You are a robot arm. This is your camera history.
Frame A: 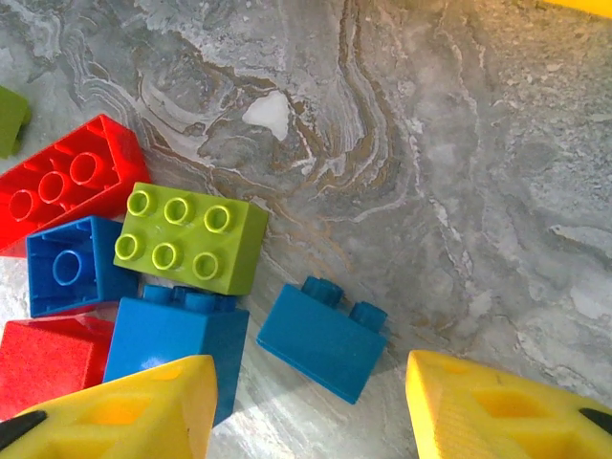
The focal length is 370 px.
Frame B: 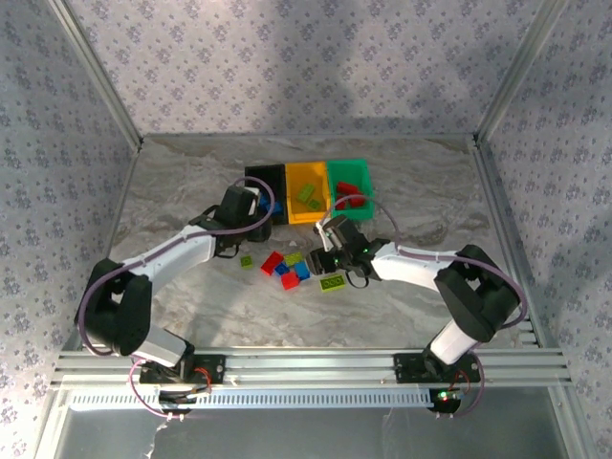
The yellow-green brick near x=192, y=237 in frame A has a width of 31 millimetres.
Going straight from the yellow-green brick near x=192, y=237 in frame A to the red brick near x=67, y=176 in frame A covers 64 millimetres.
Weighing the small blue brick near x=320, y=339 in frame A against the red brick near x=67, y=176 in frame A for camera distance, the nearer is the small blue brick.
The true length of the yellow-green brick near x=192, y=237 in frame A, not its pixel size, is 50 millimetres.
